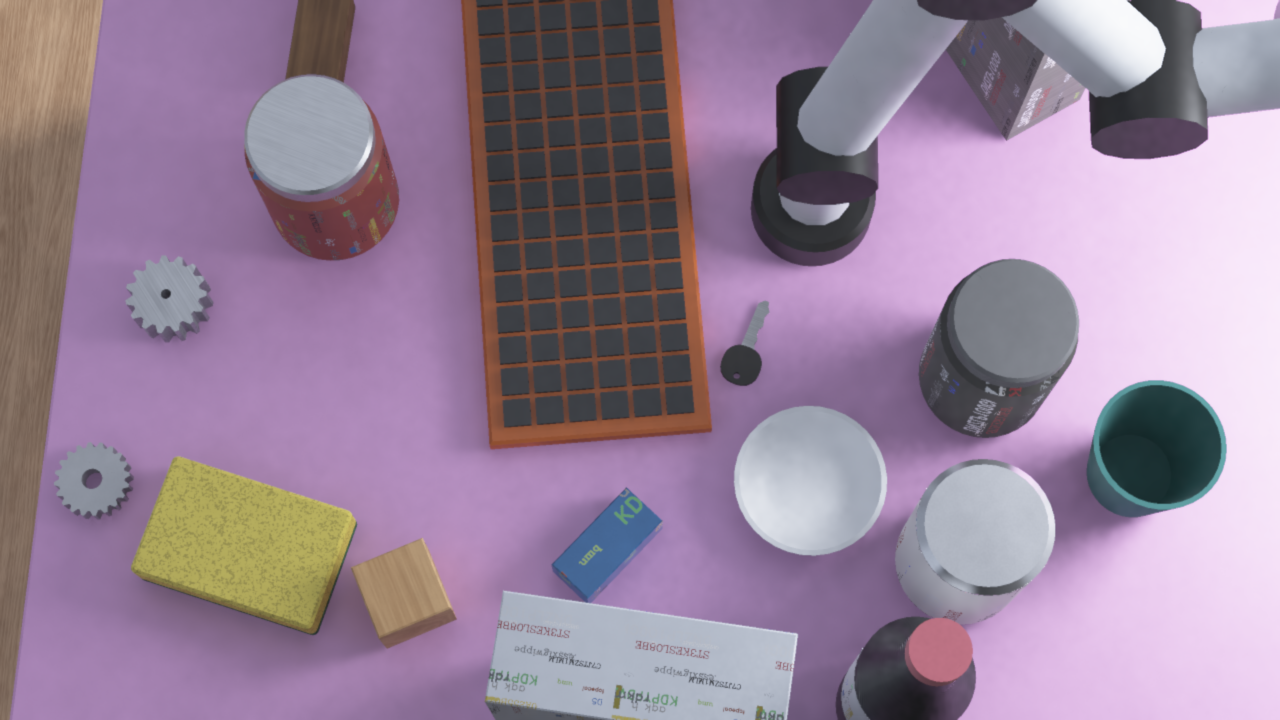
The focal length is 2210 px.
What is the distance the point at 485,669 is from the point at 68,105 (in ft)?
4.06

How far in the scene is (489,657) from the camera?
1265mm

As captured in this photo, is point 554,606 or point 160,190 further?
point 160,190

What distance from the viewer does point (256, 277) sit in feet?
4.35

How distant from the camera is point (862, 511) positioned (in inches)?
50.19

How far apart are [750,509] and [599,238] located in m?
0.19

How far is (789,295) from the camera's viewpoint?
132.2 centimetres

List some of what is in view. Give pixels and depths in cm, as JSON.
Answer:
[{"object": "box", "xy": [607, 546], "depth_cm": 125.6}, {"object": "gear", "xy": [80, 473], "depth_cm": 128.2}]

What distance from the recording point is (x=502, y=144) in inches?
52.34

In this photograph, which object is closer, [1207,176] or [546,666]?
[546,666]

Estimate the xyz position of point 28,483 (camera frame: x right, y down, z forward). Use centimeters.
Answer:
(-60.7, 12.3, 219.6)

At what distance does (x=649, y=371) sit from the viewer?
129.2 cm

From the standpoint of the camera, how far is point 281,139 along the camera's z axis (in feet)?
4.02

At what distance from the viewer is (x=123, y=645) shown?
4.156 feet

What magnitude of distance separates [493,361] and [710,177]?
6.94 inches

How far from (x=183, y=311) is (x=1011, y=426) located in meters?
0.49

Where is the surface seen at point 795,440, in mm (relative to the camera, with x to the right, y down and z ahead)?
(91, 47, 1292)

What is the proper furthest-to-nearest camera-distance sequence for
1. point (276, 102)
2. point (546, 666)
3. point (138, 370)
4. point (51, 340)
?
point (51, 340) → point (138, 370) → point (276, 102) → point (546, 666)
